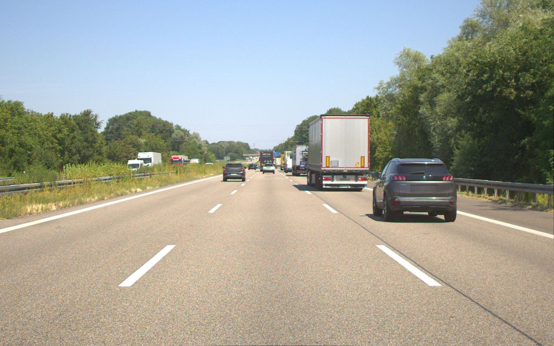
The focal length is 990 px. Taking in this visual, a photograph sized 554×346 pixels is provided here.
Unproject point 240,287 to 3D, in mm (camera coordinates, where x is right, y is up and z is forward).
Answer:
(-418, -1415, 11877)

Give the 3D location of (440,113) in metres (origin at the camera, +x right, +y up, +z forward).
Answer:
(11.94, 4.02, 71.49)

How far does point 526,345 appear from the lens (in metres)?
8.16

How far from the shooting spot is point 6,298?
10904 mm

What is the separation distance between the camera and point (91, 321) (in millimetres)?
9280

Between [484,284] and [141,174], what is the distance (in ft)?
152

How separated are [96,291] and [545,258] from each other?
7584 mm

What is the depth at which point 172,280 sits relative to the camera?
12543 mm

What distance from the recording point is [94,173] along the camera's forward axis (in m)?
43.0

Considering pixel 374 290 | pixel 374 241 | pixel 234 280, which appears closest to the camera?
pixel 374 290

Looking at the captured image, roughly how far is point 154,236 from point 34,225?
426cm

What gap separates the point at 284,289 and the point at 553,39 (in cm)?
3355

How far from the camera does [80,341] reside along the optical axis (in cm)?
827

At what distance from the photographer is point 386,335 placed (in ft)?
28.5

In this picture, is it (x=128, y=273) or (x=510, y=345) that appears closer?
(x=510, y=345)

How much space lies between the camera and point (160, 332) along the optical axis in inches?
347

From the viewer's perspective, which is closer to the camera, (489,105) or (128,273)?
(128,273)

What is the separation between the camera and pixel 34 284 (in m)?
12.1

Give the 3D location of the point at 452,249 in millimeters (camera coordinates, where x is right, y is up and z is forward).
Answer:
(3092, -1393, 17273)

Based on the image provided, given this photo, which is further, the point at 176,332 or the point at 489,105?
the point at 489,105

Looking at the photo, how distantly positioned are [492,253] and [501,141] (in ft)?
134

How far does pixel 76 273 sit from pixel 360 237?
25.7 feet

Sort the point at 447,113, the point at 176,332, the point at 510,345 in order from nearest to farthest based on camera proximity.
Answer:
1. the point at 510,345
2. the point at 176,332
3. the point at 447,113
